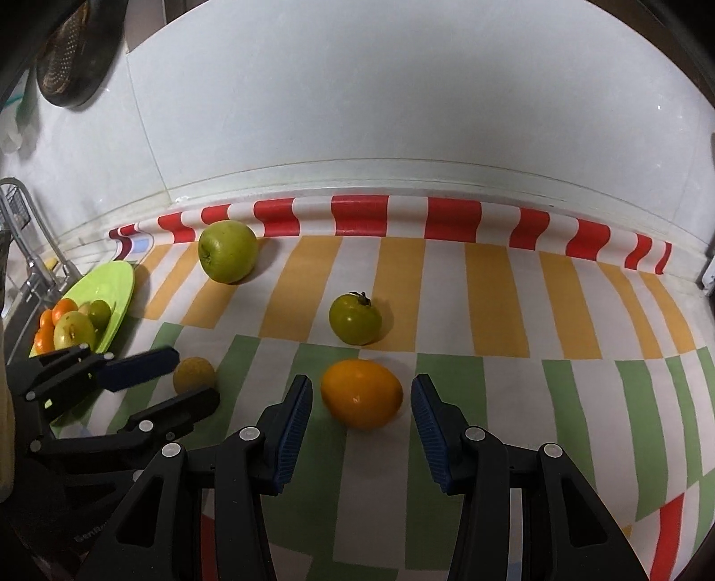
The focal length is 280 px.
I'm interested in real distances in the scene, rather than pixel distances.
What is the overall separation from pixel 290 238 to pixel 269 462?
20.3 cm

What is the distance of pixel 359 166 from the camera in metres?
0.203

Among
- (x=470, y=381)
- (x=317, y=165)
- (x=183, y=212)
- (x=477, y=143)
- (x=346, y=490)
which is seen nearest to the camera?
(x=346, y=490)

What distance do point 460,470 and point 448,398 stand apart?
72 mm

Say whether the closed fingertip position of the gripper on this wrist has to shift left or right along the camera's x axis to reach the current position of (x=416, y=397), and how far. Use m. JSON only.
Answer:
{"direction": "right", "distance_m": 0.021}

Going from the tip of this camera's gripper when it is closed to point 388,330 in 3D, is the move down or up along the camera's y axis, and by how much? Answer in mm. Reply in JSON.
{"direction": "up", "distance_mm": 23}

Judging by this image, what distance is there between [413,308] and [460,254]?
68 mm

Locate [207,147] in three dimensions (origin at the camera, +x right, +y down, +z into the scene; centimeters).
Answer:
(-14.5, -15.1, 19.8)

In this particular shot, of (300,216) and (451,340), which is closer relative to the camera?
(451,340)

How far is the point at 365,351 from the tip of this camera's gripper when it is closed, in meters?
0.028

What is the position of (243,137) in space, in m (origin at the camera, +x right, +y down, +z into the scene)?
(-0.103, -0.148, 0.191)

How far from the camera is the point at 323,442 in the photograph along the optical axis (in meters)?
0.121

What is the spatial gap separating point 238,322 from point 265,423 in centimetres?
11.1

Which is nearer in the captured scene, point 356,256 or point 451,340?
point 451,340

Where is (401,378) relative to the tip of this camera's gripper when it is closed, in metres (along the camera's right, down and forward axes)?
(0.020, 0.001, 0.012)

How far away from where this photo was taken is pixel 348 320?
14.4 centimetres

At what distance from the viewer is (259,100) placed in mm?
164

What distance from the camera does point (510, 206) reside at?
0.181 m

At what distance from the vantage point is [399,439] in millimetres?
120

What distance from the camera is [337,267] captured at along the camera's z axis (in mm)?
204

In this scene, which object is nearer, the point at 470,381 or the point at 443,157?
the point at 470,381

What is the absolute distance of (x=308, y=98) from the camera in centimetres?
16.3

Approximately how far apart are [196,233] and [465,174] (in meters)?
0.270

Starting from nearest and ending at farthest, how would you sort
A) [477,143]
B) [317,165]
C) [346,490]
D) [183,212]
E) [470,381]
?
[346,490] → [470,381] → [477,143] → [317,165] → [183,212]

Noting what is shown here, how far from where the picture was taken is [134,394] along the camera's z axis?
0.456 feet

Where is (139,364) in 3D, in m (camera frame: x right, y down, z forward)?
(-0.126, 0.032, 0.116)

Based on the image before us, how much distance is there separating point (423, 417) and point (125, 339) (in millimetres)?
242
